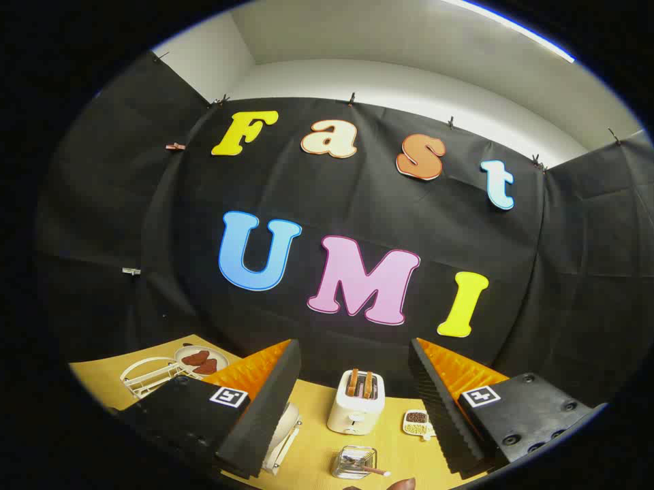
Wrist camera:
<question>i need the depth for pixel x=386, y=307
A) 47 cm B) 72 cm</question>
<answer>B</answer>
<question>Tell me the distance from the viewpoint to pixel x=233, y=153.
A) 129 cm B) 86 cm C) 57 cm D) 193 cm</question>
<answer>B</answer>
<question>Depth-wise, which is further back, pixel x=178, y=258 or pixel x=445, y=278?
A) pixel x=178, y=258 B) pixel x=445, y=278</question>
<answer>A</answer>
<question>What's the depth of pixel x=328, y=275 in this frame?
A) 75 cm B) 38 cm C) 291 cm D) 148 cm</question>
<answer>A</answer>
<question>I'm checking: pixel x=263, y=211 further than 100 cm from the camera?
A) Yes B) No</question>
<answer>B</answer>
